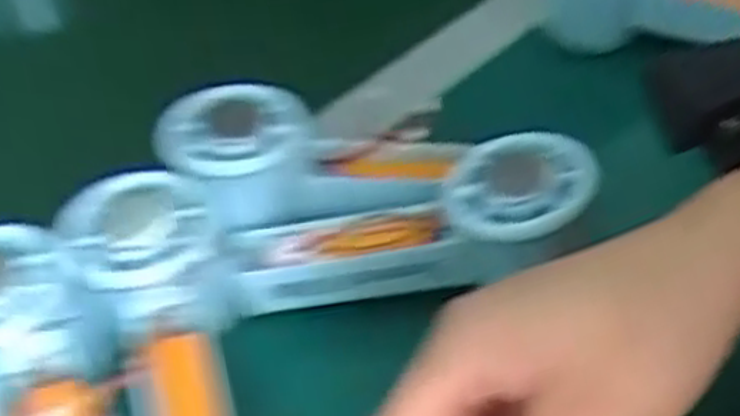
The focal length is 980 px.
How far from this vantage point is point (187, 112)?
0.44 metres

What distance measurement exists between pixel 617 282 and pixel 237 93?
21.9cm

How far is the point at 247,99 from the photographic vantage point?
44.0 centimetres

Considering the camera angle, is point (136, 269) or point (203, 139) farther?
point (203, 139)

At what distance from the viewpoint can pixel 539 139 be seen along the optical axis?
0.39m

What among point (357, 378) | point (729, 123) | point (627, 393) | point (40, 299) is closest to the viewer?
point (627, 393)

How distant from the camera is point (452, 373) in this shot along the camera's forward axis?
0.959 ft

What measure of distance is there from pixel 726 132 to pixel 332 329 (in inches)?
7.37

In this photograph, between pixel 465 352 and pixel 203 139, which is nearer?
pixel 465 352

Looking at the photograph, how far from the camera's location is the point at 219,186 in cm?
41.1

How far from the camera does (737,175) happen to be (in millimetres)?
312

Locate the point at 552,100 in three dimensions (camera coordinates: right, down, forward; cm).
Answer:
(9.9, -5.8, 52.7)

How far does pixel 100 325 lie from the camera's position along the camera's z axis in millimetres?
384

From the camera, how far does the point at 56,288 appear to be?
380mm

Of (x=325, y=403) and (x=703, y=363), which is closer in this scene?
(x=703, y=363)

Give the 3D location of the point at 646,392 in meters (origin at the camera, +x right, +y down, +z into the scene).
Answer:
(0.080, 0.053, 0.274)

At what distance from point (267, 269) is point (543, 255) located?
0.372 feet

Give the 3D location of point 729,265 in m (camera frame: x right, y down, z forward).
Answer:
(0.106, 0.017, 0.278)

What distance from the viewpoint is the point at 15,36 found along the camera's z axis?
792mm

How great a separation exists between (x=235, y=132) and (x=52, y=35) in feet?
1.40

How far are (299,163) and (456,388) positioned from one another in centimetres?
16.0

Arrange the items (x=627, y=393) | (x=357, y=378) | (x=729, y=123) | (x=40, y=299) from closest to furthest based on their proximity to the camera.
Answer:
(x=627, y=393) < (x=729, y=123) < (x=40, y=299) < (x=357, y=378)

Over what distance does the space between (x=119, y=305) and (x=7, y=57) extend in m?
0.49
